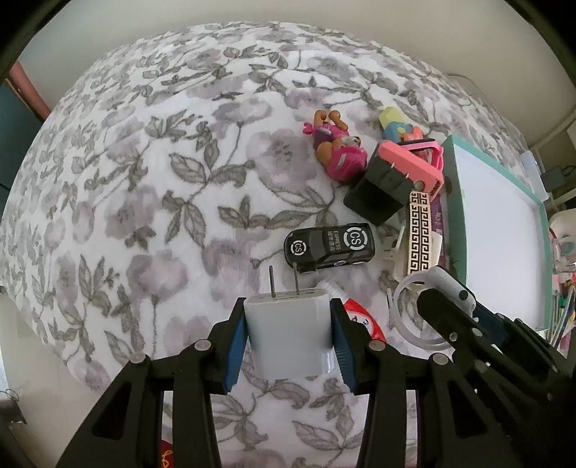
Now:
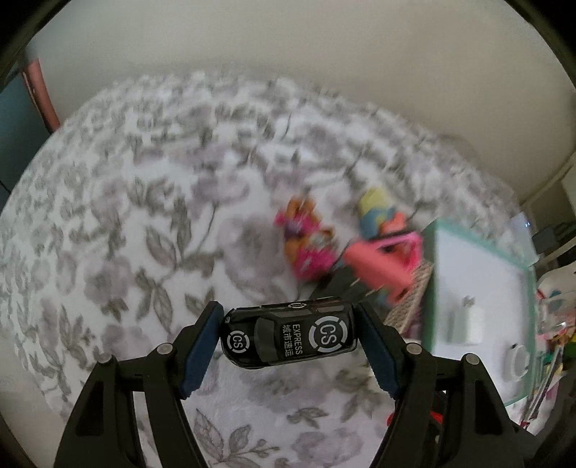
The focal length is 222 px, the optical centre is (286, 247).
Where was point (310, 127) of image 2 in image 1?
[321, 58]
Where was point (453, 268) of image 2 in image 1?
[471, 183]
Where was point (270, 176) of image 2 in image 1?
[290, 98]
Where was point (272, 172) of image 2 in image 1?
[292, 94]
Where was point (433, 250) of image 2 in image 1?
[453, 164]
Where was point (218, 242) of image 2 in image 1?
[248, 154]
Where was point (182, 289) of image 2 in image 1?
[215, 202]
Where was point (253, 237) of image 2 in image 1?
[282, 147]
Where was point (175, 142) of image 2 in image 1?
[188, 81]
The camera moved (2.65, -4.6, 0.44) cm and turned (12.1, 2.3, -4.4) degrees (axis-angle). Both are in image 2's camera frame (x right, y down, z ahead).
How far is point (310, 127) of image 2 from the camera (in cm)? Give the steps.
In image 1: (321, 58)
Lens distortion: too large to triangulate
Depth by eye ≈ 30.1 cm
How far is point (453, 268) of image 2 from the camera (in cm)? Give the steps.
In image 1: (471, 183)
Lens distortion: too large to triangulate
Depth by eye ≈ 22.7 cm
